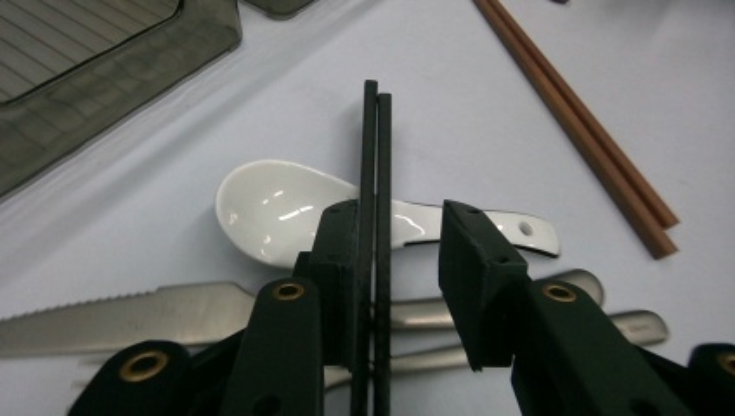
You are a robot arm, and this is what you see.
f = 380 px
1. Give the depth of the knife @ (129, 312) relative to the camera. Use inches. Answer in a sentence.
The range from the camera to the knife @ (129, 312) is 4.9 inches.
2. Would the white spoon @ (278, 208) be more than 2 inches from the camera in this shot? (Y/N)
Y
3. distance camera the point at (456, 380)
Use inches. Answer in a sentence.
The point at (456, 380) is at a depth of 4.8 inches.
